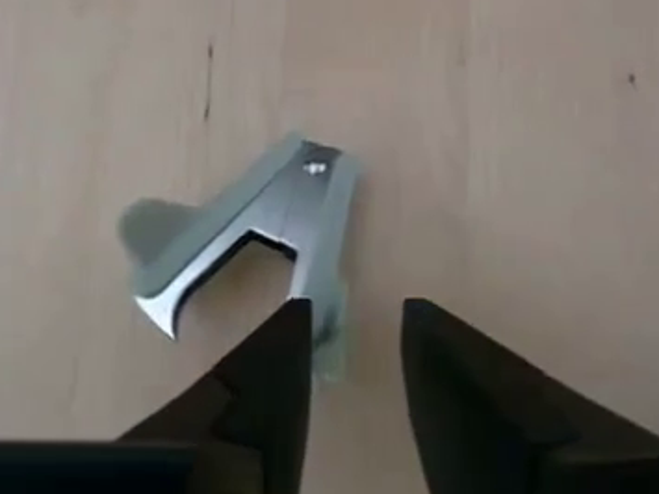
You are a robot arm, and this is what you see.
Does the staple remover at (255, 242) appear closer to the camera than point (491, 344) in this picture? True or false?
False.
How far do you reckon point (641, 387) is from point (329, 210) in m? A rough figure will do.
0.08
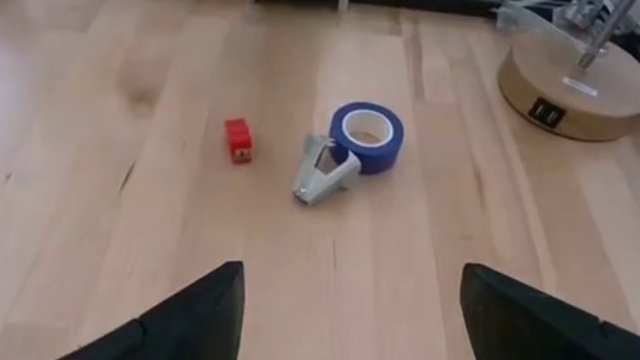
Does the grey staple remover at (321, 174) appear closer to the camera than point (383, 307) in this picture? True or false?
False.
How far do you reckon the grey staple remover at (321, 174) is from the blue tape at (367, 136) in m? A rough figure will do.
0.06
